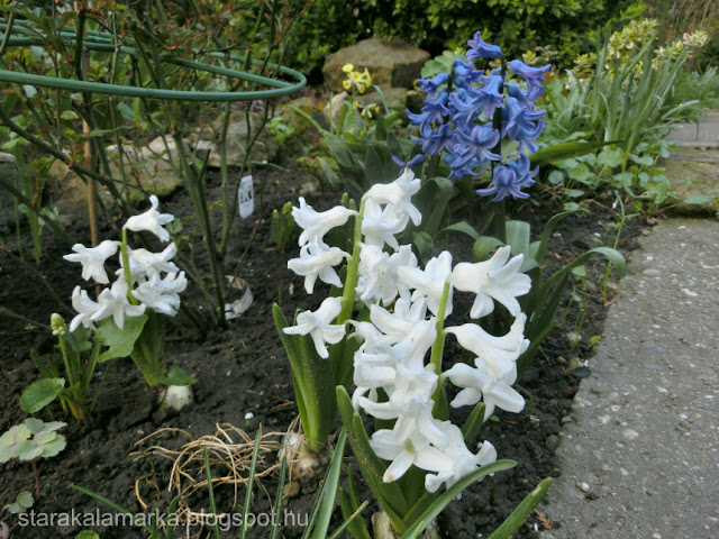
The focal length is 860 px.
The hyacinth leaf at 371,463 and the large rock at 376,63: which one is nearer to the camera?
The hyacinth leaf

What is the direct line distance between the hyacinth leaf at 371,463 and the spot at pixel 385,230? Answer in centimeters.
~13.7 cm

From this vantage point, how far off is the flower stem at 352,271? Answer in centimeters.
~52.2 cm

